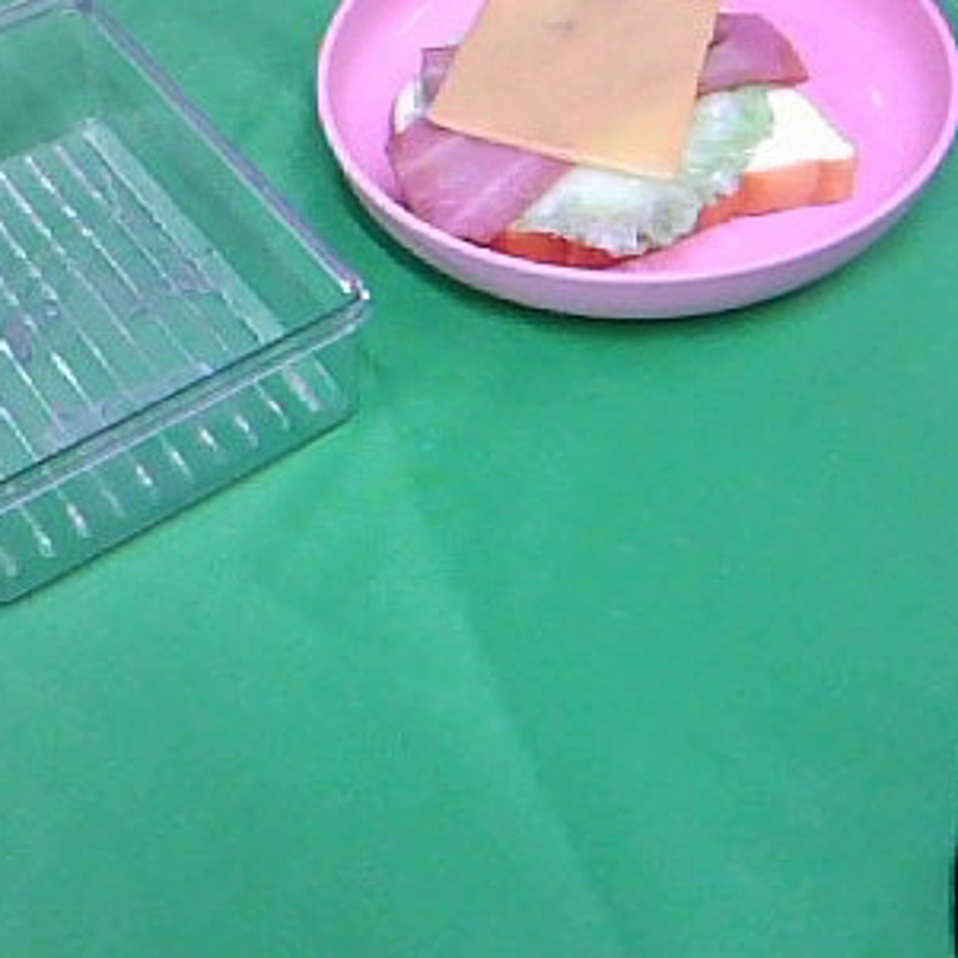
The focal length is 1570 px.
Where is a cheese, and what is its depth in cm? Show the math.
Position in the image: (577, 71)
Edge pixels: (468, 34), (693, 93)
Size in pixels = √((693 - 468)² + (93 - 34)²) = 233 px
True size ≈ 7.9 cm
Distance from the camera = focal length · true size / size in pixels = 1570 · 7.9 / 233 = 53.2 cm
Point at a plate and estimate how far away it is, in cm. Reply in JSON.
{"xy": [873, 39], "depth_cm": 54.5}
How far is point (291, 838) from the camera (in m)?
0.382
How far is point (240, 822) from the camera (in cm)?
38.5
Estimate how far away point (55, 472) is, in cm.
39.8
